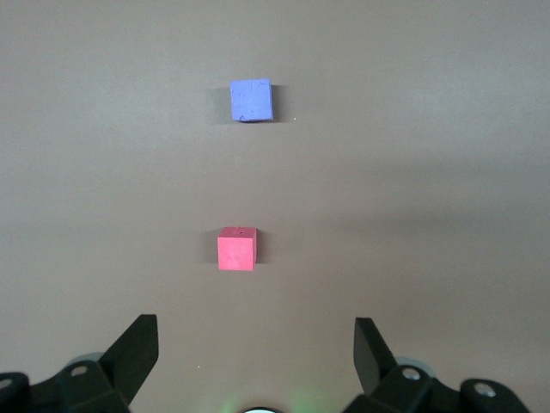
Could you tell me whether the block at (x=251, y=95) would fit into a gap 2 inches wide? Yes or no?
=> No.
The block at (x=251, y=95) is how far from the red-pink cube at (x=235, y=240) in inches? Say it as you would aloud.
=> Nine inches.
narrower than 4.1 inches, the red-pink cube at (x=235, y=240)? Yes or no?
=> Yes.
